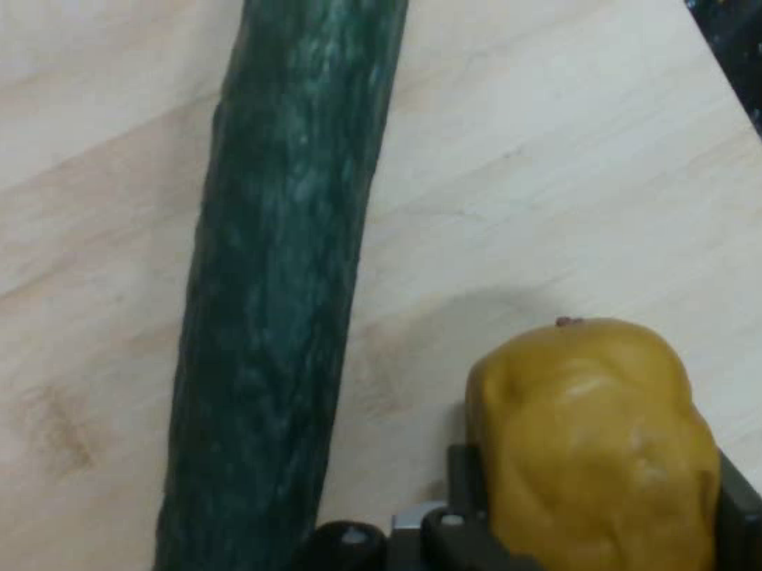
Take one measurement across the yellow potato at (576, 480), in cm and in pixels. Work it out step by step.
Real size ≈ 4.3 cm
Edges: (489, 495), (717, 456)
Size in pixels = sqrt((717 - 489)^2 + (495 - 456)^2) = 231 px
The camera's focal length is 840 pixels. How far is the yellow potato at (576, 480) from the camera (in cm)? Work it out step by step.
Depth = focal length * real size / size in pixels = 840 * 4.3 / 231 = 15.6 cm
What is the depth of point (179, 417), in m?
0.19
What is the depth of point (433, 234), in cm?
22.3
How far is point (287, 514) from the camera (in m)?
0.18
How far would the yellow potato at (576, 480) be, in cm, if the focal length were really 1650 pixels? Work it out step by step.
Depth = focal length * real size / size in pixels = 1650 * 4.3 / 231 = 30.7 cm
